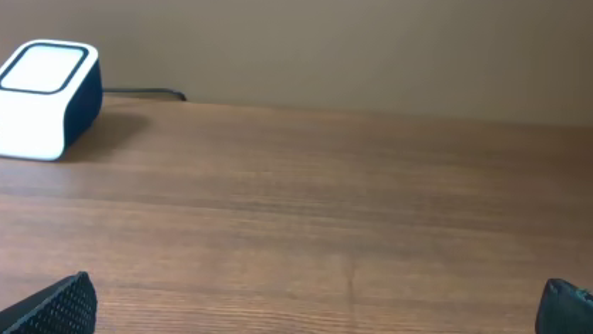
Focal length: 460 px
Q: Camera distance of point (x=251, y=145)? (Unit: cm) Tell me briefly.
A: The depth of point (x=251, y=145) is 53.4 cm.
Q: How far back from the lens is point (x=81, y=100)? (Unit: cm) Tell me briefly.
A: From where the picture was taken, point (x=81, y=100) is about 48.7 cm away.
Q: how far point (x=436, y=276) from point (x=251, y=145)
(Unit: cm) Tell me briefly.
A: The estimated distance from point (x=251, y=145) to point (x=436, y=276) is 25.6 cm.
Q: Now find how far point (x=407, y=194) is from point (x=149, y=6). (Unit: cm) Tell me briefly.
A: Measured in 3D, the distance from point (x=149, y=6) to point (x=407, y=194) is 38.3 cm.
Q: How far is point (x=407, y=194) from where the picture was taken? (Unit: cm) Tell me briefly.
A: Looking through the camera, point (x=407, y=194) is about 47.4 cm away.
